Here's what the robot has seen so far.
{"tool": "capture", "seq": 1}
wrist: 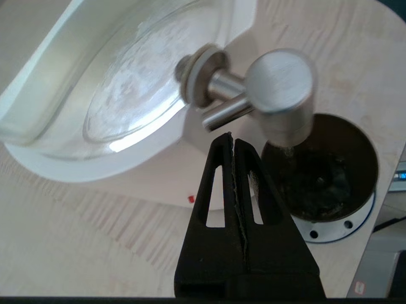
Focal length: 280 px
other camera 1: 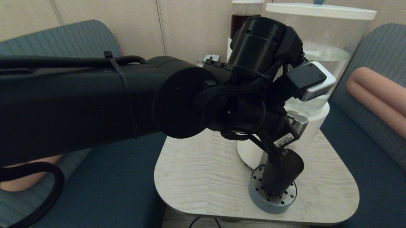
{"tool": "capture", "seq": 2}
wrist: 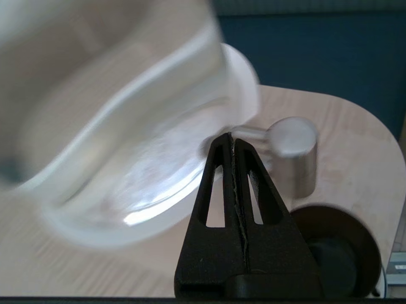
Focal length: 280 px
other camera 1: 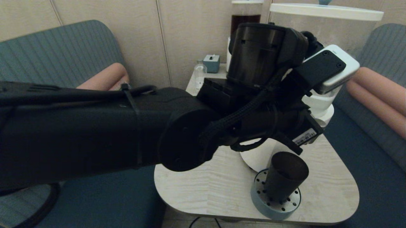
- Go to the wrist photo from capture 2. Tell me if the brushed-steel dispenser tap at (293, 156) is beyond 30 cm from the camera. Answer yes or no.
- No.
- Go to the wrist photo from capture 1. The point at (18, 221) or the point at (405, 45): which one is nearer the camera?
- The point at (405, 45) is nearer.
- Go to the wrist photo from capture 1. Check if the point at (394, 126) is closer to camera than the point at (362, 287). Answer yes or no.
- Yes.
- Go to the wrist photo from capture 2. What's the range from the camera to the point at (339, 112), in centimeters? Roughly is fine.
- It's roughly 44 cm from the lens.
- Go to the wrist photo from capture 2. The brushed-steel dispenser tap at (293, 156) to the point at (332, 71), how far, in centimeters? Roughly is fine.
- Best guess: 86 cm.
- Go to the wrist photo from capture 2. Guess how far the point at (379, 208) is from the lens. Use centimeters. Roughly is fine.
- It's about 35 cm away.
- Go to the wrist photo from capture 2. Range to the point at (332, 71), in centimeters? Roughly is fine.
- About 87 cm from the camera.
